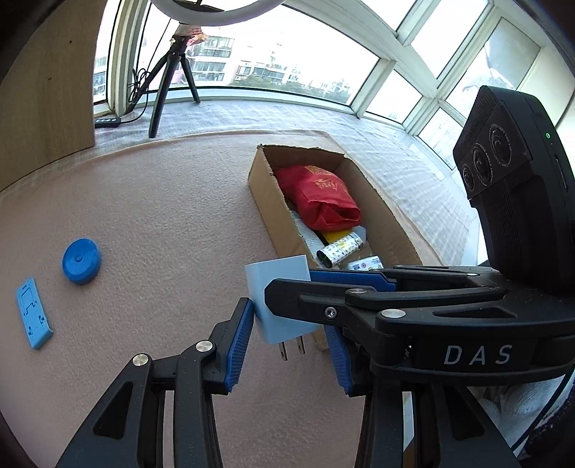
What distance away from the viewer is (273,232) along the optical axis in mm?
264

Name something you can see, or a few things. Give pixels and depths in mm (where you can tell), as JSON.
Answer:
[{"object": "open cardboard box", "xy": [262, 201], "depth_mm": 273}, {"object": "flat blue stand", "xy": [33, 316]}, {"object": "charger", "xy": [284, 327], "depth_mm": 115}, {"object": "blue round disc", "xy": [81, 256]}]

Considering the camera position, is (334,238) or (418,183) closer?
(334,238)

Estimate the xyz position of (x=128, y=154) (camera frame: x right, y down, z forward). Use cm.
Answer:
(-25.3, -14.3, 26.0)

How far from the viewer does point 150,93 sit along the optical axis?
0.347 meters

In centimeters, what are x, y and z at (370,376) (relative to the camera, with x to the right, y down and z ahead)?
(2.8, 4.5, 6.3)

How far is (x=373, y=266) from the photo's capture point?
260 millimetres

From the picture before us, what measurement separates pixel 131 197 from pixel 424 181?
903 mm

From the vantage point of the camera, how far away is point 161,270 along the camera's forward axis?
200 millimetres

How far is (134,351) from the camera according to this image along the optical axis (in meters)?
0.146

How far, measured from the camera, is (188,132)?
13.54 inches

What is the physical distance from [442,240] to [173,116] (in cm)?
72.5

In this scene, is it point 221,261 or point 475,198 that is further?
point 221,261

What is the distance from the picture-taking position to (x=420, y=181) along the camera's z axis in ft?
2.249

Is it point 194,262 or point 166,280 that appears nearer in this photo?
point 166,280

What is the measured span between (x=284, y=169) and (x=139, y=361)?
0.306m

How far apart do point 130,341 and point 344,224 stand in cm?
28.1

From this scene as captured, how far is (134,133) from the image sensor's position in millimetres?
292
